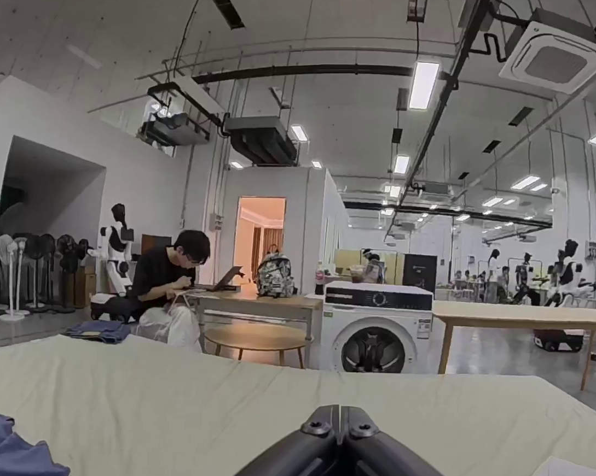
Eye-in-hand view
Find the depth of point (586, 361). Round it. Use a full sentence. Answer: The z-distance from the camera to point (586, 361) is 1.7 meters.
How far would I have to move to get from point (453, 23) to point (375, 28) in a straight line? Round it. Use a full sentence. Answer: A straight line from point (453, 23) to point (375, 28) would be 1.4 meters long.
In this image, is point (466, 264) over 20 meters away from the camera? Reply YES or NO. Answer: NO
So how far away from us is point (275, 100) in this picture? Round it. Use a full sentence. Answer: From the viewpoint of this photo, point (275, 100) is 8.1 meters away.
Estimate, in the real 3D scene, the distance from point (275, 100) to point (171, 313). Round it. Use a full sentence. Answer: Point (275, 100) and point (171, 313) are 7.5 meters apart.
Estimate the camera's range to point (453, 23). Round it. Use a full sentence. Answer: The camera depth at point (453, 23) is 4.2 meters.
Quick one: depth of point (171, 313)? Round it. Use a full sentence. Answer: In camera coordinates, point (171, 313) has a depth of 1.9 meters.
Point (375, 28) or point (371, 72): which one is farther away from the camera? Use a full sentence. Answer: Looking at point (375, 28) and point (371, 72), the one further back is point (375, 28).
